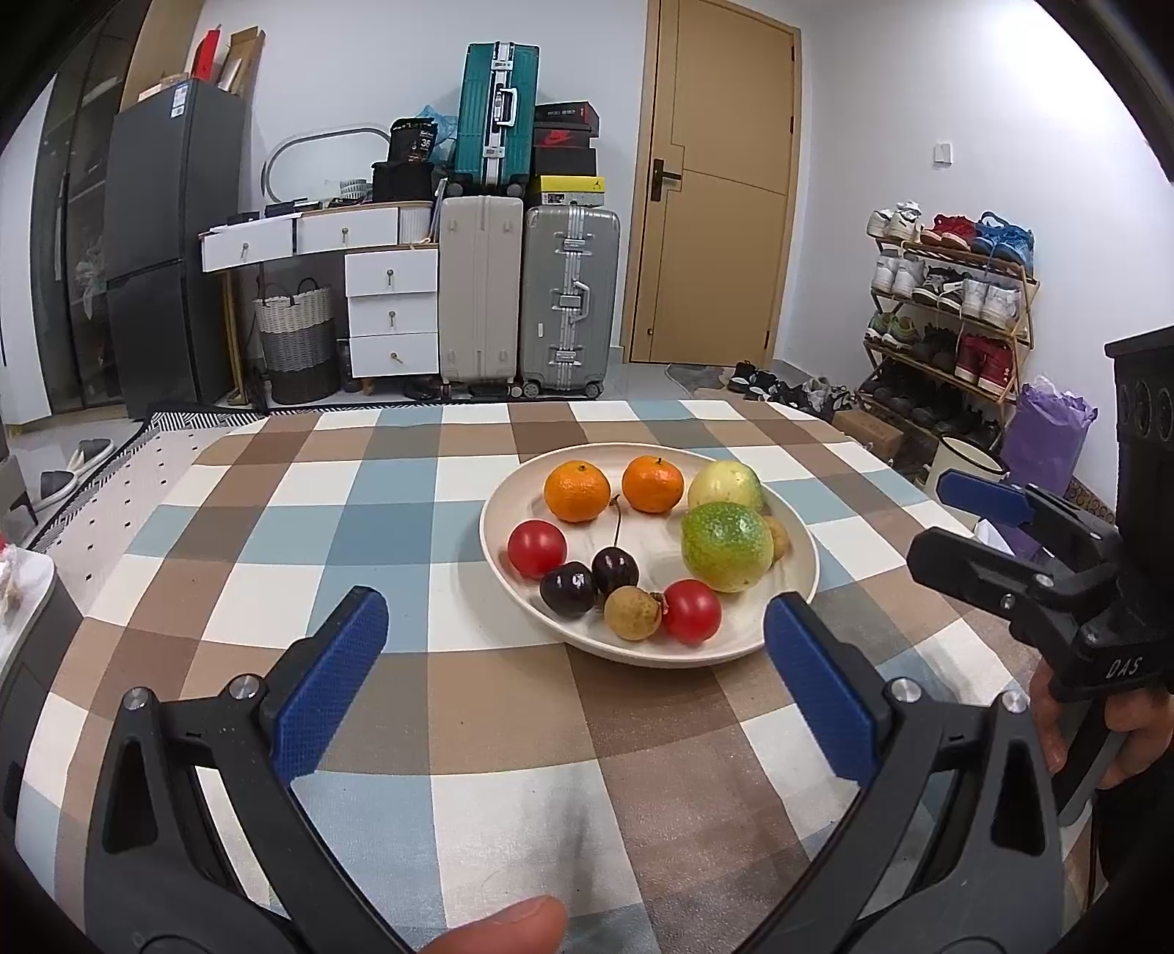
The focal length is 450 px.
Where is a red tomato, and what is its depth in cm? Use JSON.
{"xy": [536, 548], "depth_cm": 25.8}
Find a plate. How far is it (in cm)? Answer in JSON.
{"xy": [650, 538], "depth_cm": 31.6}
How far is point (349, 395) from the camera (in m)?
1.844
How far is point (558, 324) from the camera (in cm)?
174.3
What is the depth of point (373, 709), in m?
0.181
